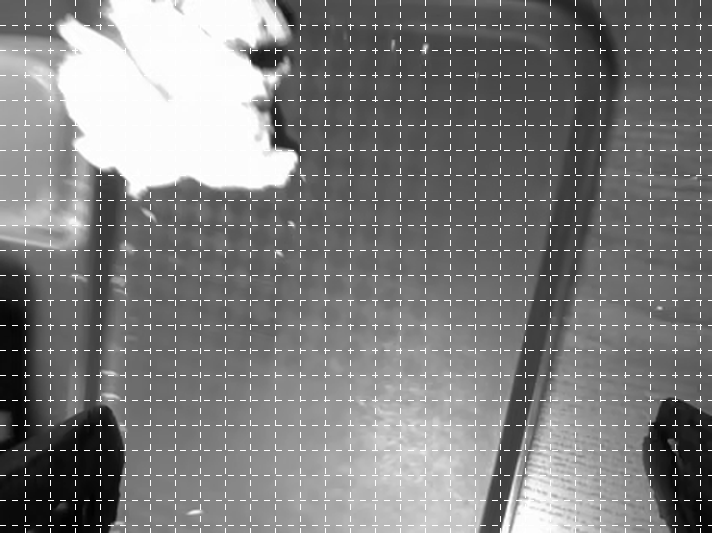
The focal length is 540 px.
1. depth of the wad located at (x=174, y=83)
302mm.
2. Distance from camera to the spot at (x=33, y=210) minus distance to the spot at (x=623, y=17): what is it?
147mm.
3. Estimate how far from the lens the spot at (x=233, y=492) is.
355mm.
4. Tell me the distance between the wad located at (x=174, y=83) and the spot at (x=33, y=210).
167mm.
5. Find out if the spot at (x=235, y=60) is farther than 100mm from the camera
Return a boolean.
True
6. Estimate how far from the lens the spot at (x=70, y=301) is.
393mm.
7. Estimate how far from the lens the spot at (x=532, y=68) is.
255mm.
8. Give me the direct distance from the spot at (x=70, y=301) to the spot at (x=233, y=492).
180mm.
